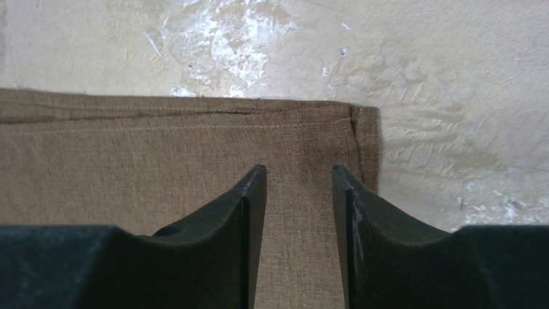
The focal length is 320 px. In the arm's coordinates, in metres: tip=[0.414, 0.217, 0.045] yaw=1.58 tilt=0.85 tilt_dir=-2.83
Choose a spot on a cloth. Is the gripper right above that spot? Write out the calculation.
Cloth: at (121, 161)
Where the gripper would land: (317, 160)
Gap right in the image ≈ -0.141 m
Gap up in the image ≈ -0.007 m
Image right, in the arm's axes = (cos(yaw), sin(yaw)) = (cos(1.58), sin(1.58)) = (-0.009, 1.000)
Image up, in the arm's axes = (-sin(yaw), cos(yaw)) = (-1.000, -0.009)
Move = gap right × image right + gap up × image up = -0.141 × (-0.009, 1.000) + (-0.007) × (-1.000, -0.009) = (0.008, -0.141) m
Target = tip + move = (0.414, 0.217) + (0.008, -0.141) = (0.422, 0.076) m
Distance to move = √(0.008² + (-0.141)²) = 0.141 m
Lined up (within 0.02 m)? 0.141 ≥ 0.02, so no
